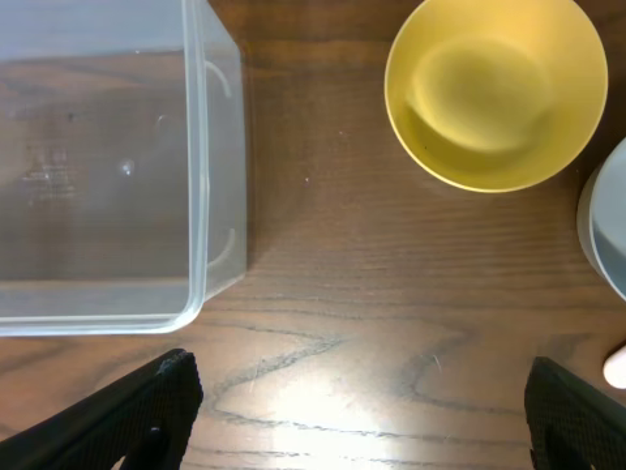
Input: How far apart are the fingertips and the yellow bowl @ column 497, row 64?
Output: 10 in
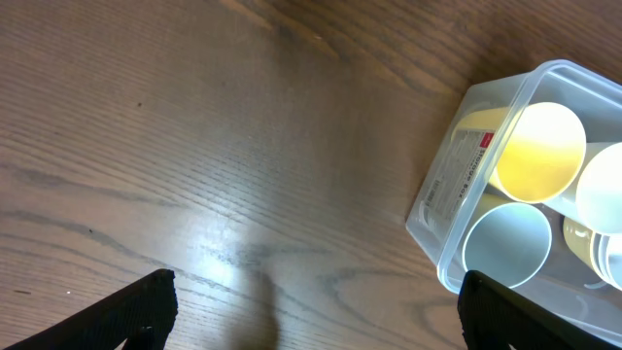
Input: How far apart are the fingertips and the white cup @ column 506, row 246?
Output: 10 in
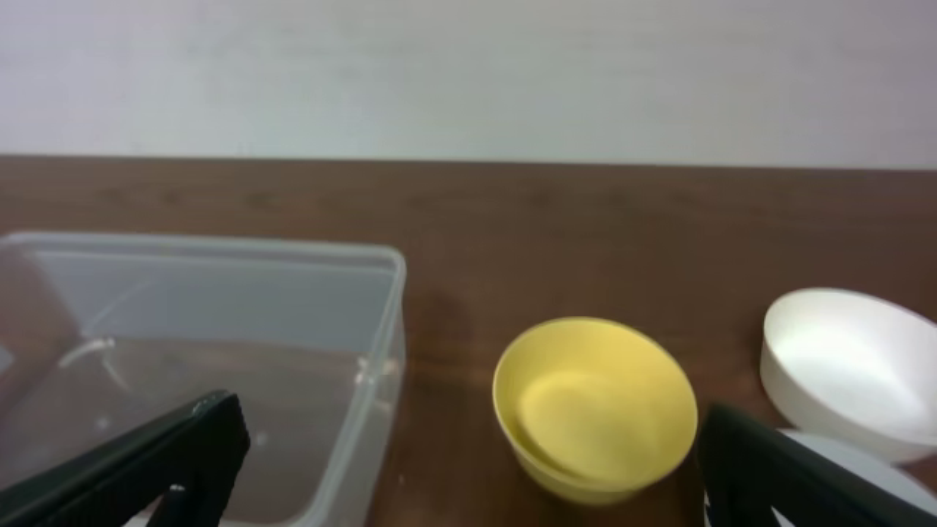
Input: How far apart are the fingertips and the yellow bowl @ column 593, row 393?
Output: 10 in
